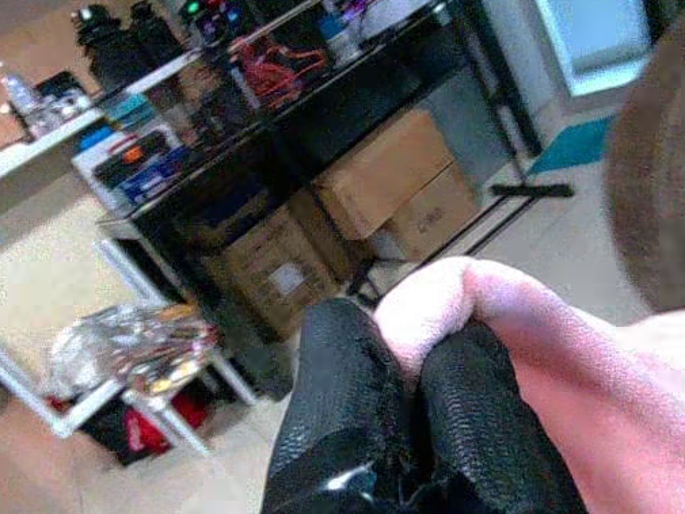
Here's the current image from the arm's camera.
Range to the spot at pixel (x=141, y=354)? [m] Roughly 1.469 meters.
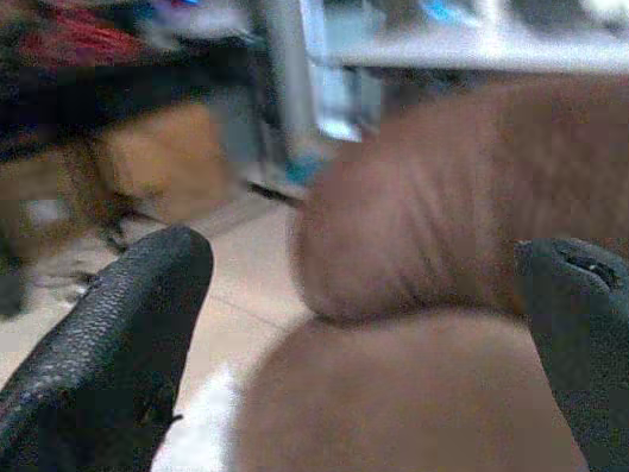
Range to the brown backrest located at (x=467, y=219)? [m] Roughly 0.729 meters.
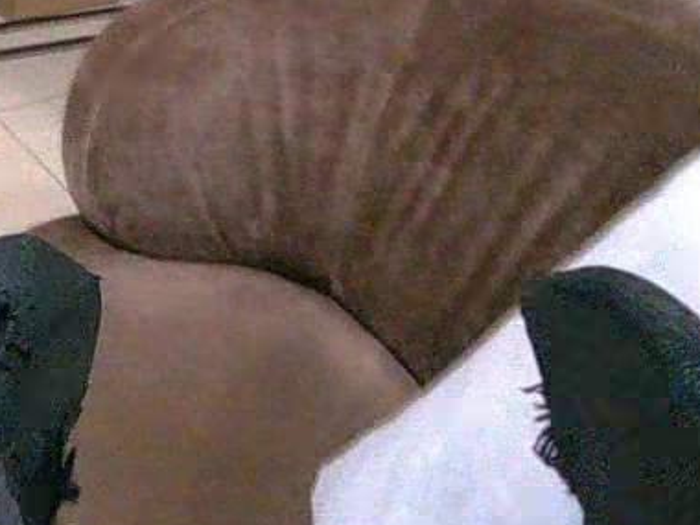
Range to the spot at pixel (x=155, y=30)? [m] Roughly 0.677 meters.
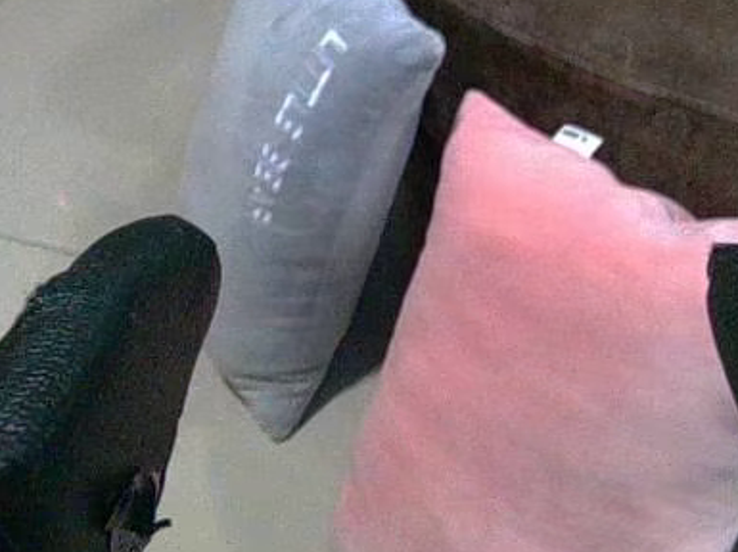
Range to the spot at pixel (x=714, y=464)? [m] Roughly 0.421 meters.
